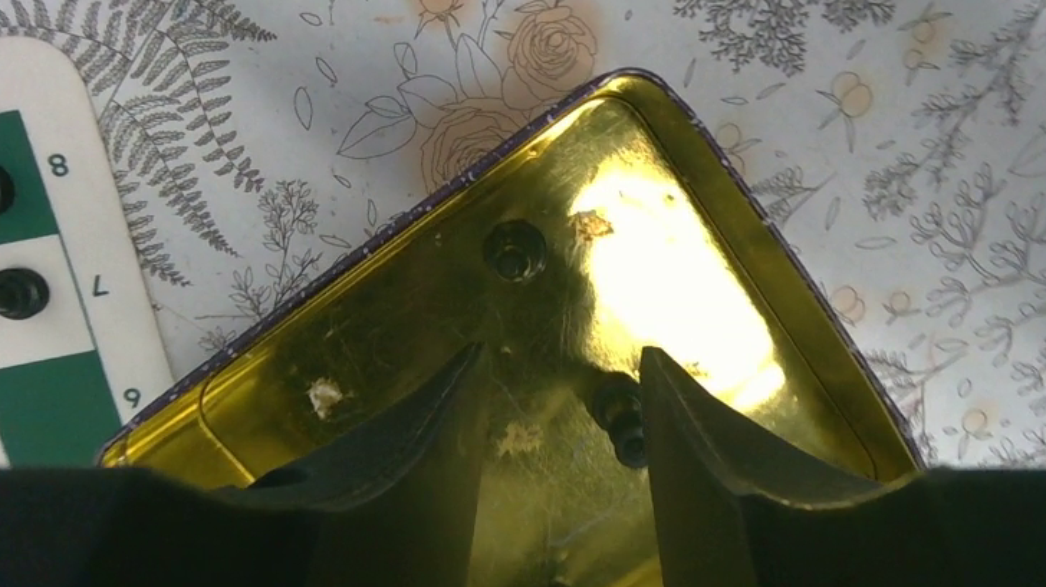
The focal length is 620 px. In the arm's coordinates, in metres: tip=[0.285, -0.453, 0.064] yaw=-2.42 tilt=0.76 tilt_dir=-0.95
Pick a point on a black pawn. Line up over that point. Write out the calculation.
Black pawn: pixel (12, 297)
Where the gripper would land: (555, 318)
Error right in the picture ≈ -0.162 m
Error up in the picture ≈ 0.008 m
Picture right, in the arm's axes = (cos(yaw), sin(yaw)) = (cos(-2.42), sin(-2.42)) = (-0.751, -0.661)
Picture up, in the arm's axes = (-sin(yaw), cos(yaw)) = (0.661, -0.751)
Move = error right × picture right + error up × picture up = -0.162 × (-0.751, -0.661) + 0.008 × (0.661, -0.751) = (0.127, 0.101) m
Target = tip + move = (0.285, -0.453) + (0.127, 0.101) = (0.412, -0.352) m
Length of the move = √(0.127² + 0.101²) = 0.162 m
Lined up to begin with (within 0.02 m)? 0.162 ≥ 0.02, so no
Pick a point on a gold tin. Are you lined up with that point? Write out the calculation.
Gold tin: pixel (660, 269)
Where the gripper would land: (555, 318)
Error right in the picture ≈ 0.034 m
Error up in the picture ≈ 0.016 m
Picture right, in the arm's axes = (cos(yaw), sin(yaw)) = (cos(-2.42), sin(-2.42)) = (-0.751, -0.661)
Picture up, in the arm's axes = (-sin(yaw), cos(yaw)) = (0.661, -0.751)
Move = error right × picture right + error up × picture up = 0.034 × (-0.751, -0.661) + 0.016 × (0.661, -0.751) = (-0.015, -0.034) m
Target = tip + move = (0.285, -0.453) + (-0.015, -0.034) = (0.270, -0.487) m
Length of the move = √((-0.015)² + (-0.034)²) = 0.037 m
Lined up (within 0.02 m)? 0.037 ≥ 0.02, so no
